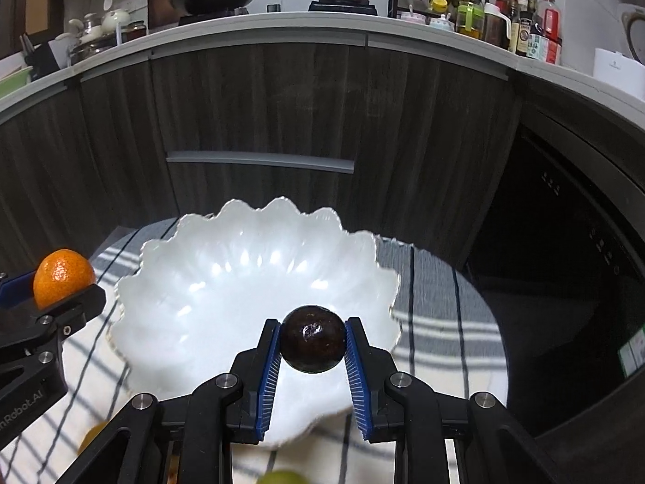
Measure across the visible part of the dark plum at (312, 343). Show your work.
Real size ~ 2.8 cm
Opposite edges: (312, 305), (312, 372)
Size in the image = 372 - 305 = 67 px
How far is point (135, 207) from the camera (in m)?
0.95
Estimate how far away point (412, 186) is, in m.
0.73
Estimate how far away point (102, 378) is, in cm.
22.7
